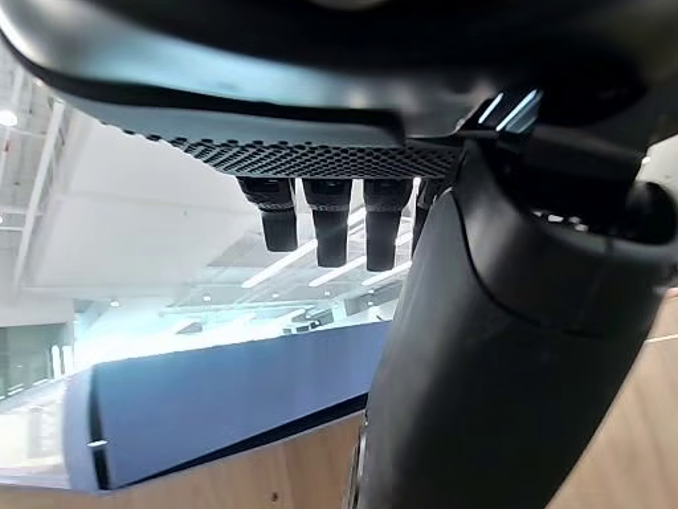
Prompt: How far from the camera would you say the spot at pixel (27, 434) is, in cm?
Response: 16.6 cm

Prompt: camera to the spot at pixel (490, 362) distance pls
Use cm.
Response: 5.9 cm

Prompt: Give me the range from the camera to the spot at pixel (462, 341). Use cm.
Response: 5.9 cm

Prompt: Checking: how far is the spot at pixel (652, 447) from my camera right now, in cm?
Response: 30.3 cm

